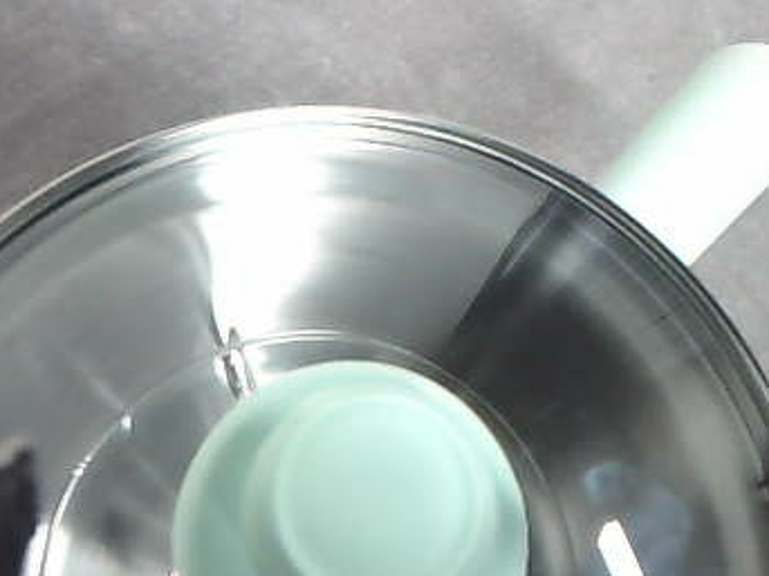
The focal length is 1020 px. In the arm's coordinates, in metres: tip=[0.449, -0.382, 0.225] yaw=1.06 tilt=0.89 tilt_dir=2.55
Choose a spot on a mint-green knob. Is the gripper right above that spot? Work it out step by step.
Mint-green knob: pixel (350, 541)
Spot straight below the gripper: (413, 472)
Error right in the image: about -0.007 m
Error up in the image: about -0.008 m
Image right, in the arm's axes = (cos(yaw), sin(yaw)) = (cos(1.06), sin(1.06)) = (0.489, 0.872)
Image up, in the arm's axes = (-sin(yaw), cos(yaw)) = (-0.872, 0.489)
Move = error right * image right + error up * image up = -0.007 * (0.489, 0.872) + (-0.008) * (-0.872, 0.489) = (0.004, -0.010) m
New position = tip + move = (0.449, -0.382) + (0.004, -0.010) = (0.453, -0.392) m
Distance to move = sqrt(0.004^2 + (-0.010)^2) = 0.011 m
Lined up (within 0.02 m)? 0.011 < 0.02, so yes
